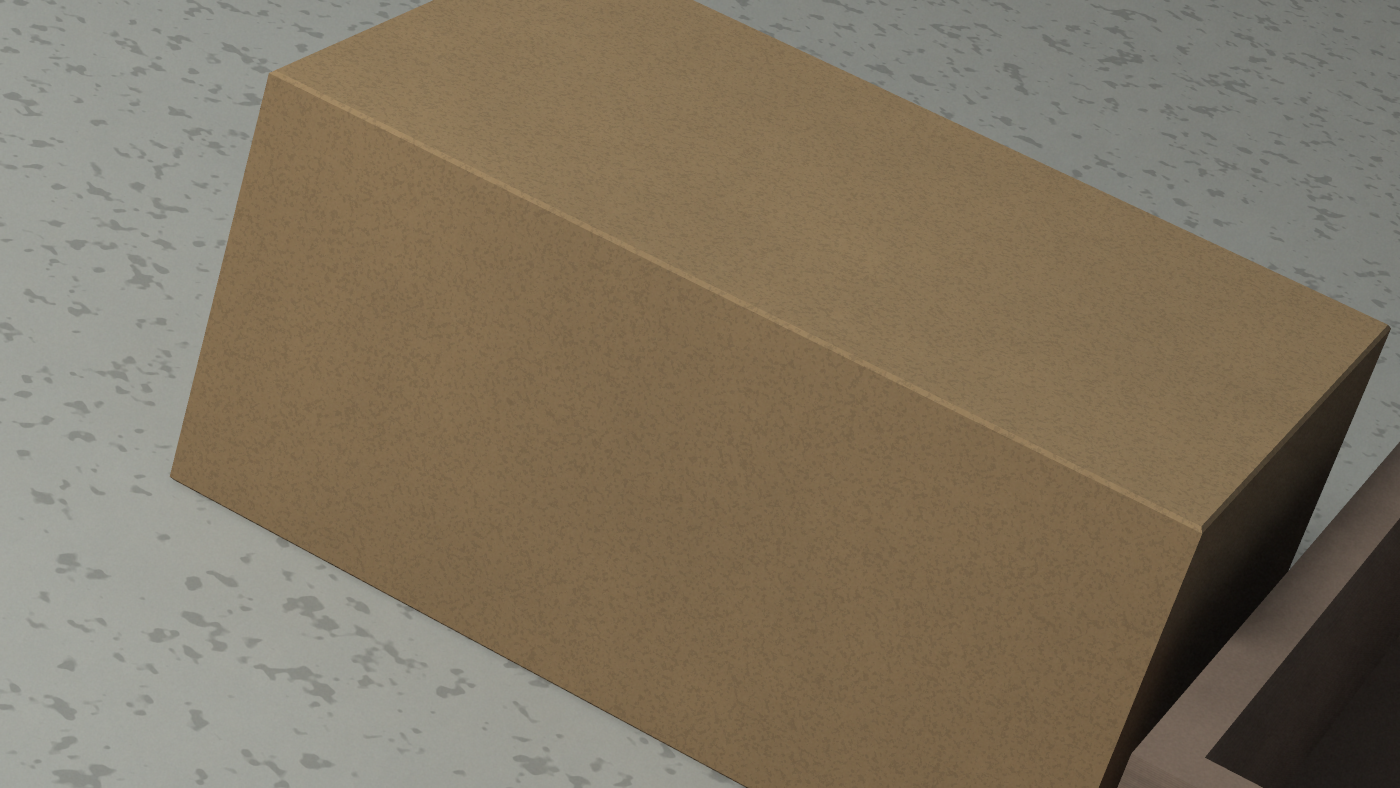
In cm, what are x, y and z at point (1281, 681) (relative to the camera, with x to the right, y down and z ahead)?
(11.0, 5.4, 67.6)

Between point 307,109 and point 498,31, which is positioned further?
point 498,31

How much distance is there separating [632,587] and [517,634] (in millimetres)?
31

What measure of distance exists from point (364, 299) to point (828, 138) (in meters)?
0.109

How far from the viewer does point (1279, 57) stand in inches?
46.13

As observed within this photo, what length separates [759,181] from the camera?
0.729 m

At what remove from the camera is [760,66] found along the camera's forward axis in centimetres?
78.2

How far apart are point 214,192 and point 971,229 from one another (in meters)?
0.223

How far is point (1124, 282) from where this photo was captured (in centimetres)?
73.6

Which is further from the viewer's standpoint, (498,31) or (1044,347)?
(498,31)

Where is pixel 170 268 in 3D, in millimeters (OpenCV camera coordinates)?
(-124, -29, 835)

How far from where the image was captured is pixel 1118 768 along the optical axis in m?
0.690

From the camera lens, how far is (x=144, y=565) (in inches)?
28.49

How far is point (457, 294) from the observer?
70.7 cm

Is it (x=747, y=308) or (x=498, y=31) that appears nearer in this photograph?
(x=747, y=308)

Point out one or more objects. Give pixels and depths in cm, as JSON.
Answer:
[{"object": "box", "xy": [756, 395], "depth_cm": 68.4}]

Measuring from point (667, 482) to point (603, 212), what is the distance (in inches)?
2.13

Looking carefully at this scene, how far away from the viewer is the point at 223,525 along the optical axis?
0.745 meters
